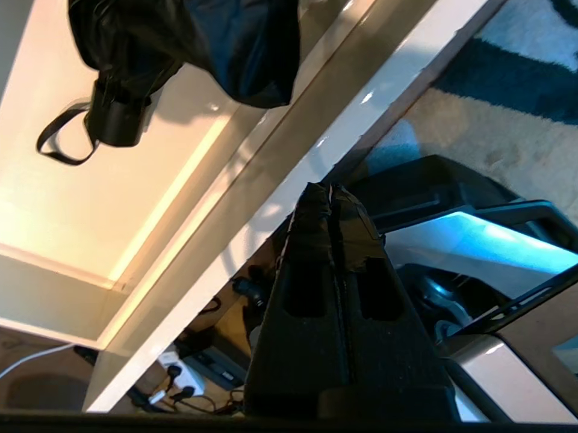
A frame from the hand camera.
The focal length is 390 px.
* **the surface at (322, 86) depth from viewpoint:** 23.5 cm
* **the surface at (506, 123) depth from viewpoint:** 68.8 cm
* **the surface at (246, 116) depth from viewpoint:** 29.8 cm
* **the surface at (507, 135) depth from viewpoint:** 70.4 cm
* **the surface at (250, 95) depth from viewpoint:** 18.5 cm
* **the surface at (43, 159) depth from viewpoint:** 33.0 cm
